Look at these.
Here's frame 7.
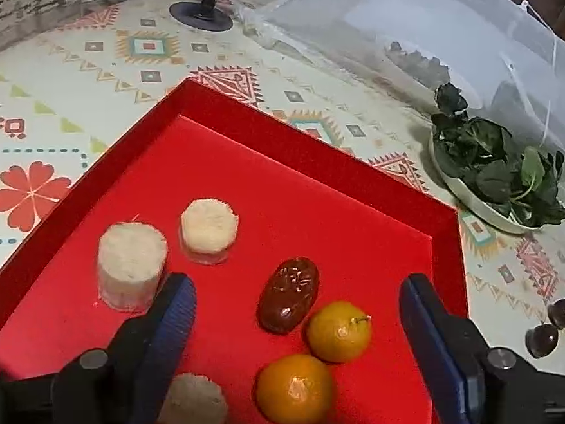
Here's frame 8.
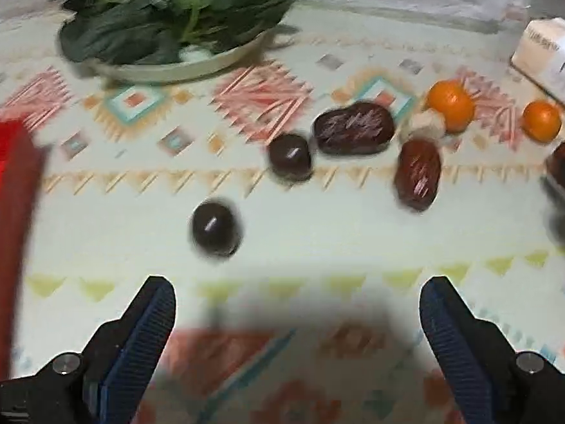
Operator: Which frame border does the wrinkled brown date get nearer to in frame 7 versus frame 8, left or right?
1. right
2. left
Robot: 2
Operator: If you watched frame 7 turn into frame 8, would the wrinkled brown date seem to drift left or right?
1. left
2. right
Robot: 2
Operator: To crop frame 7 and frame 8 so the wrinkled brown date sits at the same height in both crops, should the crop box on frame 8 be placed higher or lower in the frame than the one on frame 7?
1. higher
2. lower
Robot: 1
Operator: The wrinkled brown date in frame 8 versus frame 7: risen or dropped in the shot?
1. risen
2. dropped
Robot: 1
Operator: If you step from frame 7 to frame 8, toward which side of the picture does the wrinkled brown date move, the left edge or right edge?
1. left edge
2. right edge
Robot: 2
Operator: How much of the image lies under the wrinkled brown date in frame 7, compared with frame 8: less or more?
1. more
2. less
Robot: 2
